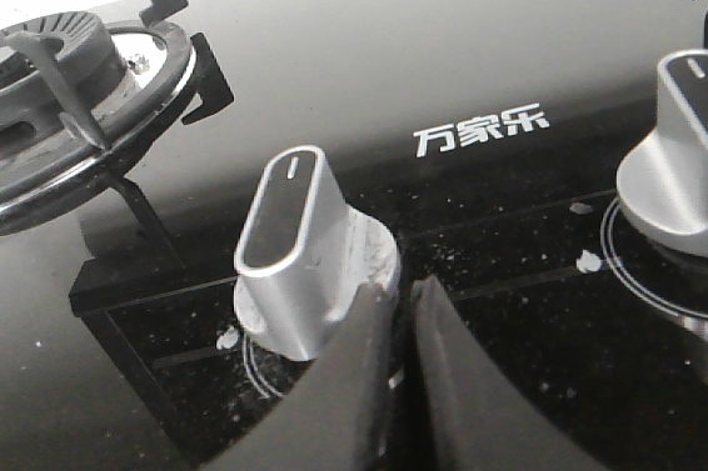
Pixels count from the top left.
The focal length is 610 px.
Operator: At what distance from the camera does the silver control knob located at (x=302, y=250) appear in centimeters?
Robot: 13.3 centimetres from the camera.
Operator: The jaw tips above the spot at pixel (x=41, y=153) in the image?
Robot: No.
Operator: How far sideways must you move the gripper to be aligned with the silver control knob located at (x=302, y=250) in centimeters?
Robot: Roughly 2.1 centimetres to the left for the silver control knob located at (x=302, y=250).
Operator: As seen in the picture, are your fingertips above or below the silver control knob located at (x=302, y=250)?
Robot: The fingertips appear below the silver control knob located at (x=302, y=250) in the picture.
